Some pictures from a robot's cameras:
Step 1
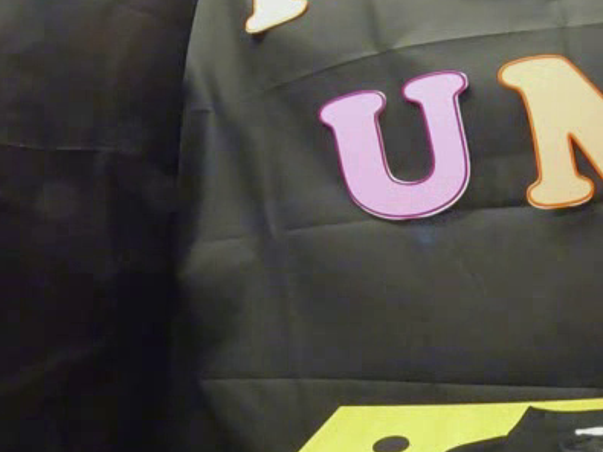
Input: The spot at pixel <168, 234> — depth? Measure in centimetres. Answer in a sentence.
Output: The spot at pixel <168, 234> has a depth from the camera of 102.2 cm.
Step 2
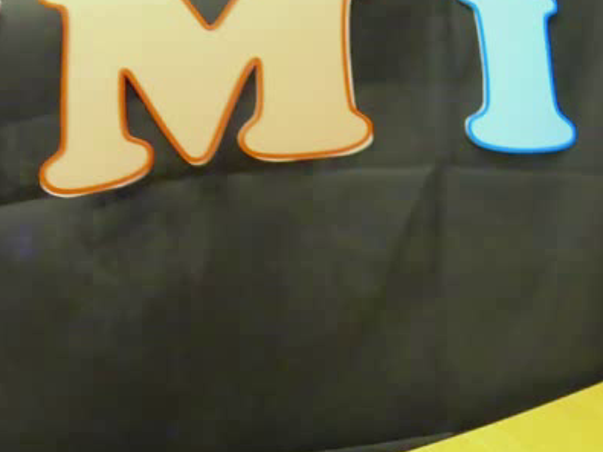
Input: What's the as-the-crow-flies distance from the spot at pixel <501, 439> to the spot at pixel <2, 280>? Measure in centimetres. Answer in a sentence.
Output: Going straight from the spot at pixel <501, 439> to the spot at pixel <2, 280> covers 56.6 cm.
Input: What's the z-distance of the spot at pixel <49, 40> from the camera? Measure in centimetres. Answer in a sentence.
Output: In camera coordinates, the spot at pixel <49, 40> has a depth of 43.1 cm.
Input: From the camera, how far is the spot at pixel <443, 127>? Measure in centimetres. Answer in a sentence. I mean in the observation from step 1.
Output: From where the picture was taken, the spot at pixel <443, 127> is about 82.8 cm away.
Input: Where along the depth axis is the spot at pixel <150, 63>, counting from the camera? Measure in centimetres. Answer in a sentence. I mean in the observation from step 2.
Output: The camera sees the spot at pixel <150, 63> at a depth of 45.0 cm.
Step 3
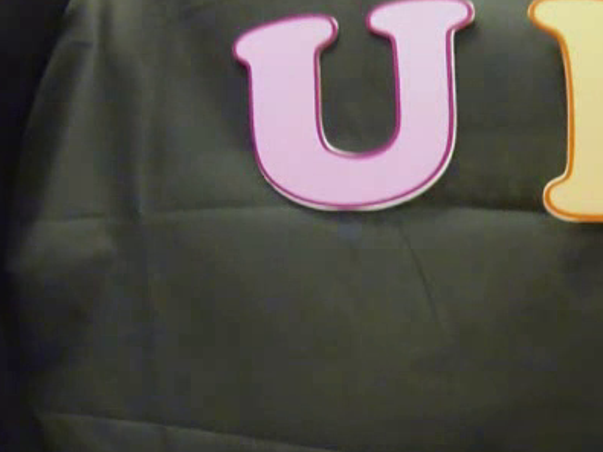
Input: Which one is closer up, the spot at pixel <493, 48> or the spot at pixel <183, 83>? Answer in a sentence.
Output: Comparing the spot at pixel <493, 48> and the spot at pixel <183, 83>, the smaller distance from the camera belongs to the spot at pixel <493, 48>.
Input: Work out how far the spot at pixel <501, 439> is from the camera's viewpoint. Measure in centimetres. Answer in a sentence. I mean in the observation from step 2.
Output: The spot at pixel <501, 439> sits 42.3 cm from the camera.
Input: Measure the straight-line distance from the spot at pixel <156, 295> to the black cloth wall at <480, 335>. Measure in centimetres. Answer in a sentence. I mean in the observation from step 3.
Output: The Euclidean distance from the spot at pixel <156, 295> to the black cloth wall at <480, 335> measures 42.1 cm.
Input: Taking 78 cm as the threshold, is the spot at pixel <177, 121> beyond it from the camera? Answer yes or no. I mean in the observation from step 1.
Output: yes
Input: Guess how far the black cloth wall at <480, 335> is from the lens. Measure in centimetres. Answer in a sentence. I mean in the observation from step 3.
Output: Measured from the camera, the black cloth wall at <480, 335> is 49.0 cm away.
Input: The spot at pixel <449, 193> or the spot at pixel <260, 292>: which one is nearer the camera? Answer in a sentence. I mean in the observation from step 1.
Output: Of the spot at pixel <449, 193> and the spot at pixel <260, 292>, nearest the camera position is the spot at pixel <449, 193>.
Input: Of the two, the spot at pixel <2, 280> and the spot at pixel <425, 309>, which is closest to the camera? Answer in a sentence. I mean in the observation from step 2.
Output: Looking at the spot at pixel <2, 280> and the spot at pixel <425, 309>, the camera sits closer to the spot at pixel <2, 280>.
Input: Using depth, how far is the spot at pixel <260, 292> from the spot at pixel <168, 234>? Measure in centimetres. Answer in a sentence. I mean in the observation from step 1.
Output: The spot at pixel <260, 292> and the spot at pixel <168, 234> are 24.7 cm apart.
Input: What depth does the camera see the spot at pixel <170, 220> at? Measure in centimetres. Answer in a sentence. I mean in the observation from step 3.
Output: Seen from the camera, the spot at pixel <170, 220> lies at a depth of 63.8 cm.
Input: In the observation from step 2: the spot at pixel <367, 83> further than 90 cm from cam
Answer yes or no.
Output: no
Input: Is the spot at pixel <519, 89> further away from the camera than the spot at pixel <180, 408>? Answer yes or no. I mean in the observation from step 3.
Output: no
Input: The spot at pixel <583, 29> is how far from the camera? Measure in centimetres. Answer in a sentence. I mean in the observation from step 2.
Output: Measured from the camera, the spot at pixel <583, 29> is 54.0 cm away.
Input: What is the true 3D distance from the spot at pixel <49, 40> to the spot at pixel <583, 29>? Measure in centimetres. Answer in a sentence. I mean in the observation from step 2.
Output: The distance of the spot at pixel <49, 40> from the spot at pixel <583, 29> is about 65.2 cm.
